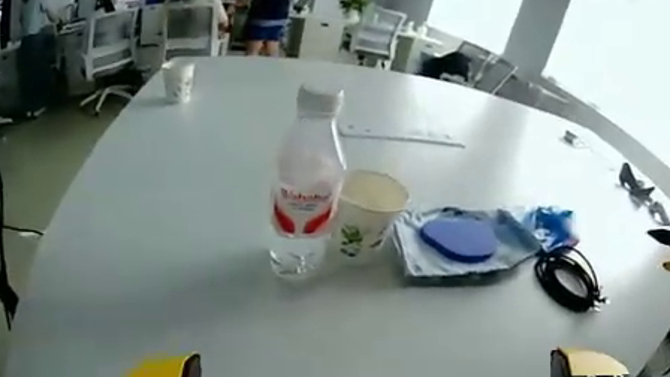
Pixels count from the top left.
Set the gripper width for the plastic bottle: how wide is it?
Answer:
~0.049 m.
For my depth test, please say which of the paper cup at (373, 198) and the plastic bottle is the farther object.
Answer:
The paper cup.
